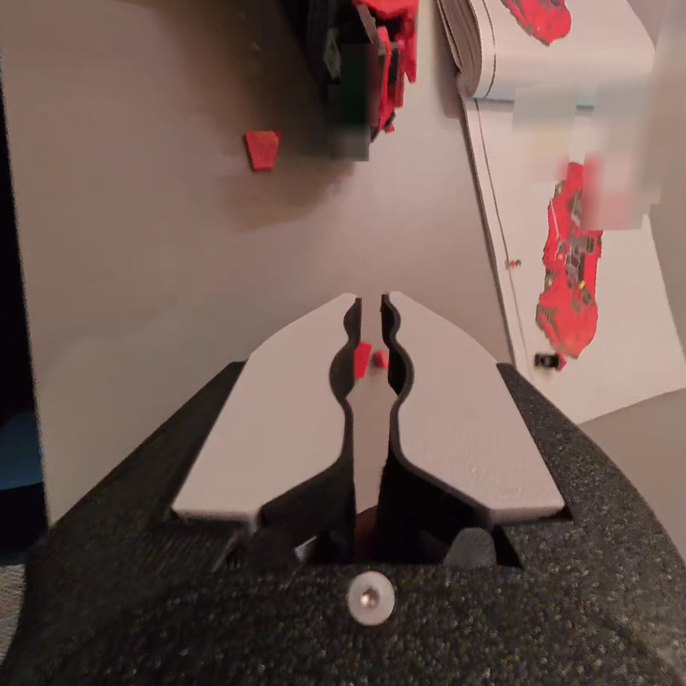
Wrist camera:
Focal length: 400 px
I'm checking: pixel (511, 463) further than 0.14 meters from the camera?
No

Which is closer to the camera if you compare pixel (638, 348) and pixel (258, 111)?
pixel (258, 111)

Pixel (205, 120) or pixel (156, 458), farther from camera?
pixel (205, 120)

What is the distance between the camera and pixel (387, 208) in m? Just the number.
0.185

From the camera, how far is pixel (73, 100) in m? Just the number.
0.153

